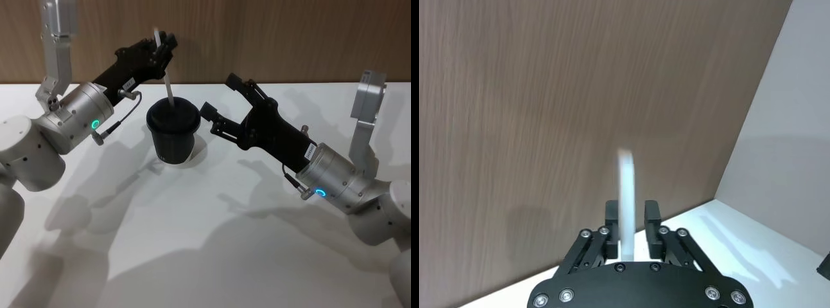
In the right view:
1. Does the camera see point column 584, row 295 at a greater distance than the straw @ column 626, row 200? Return a boolean.
False
2. How far away from the viewer does point column 510, row 261 sit (metres)?
0.312 metres
3. Which is closer to the camera if you compare point column 753, row 44 and point column 526, row 96?
Point column 526, row 96
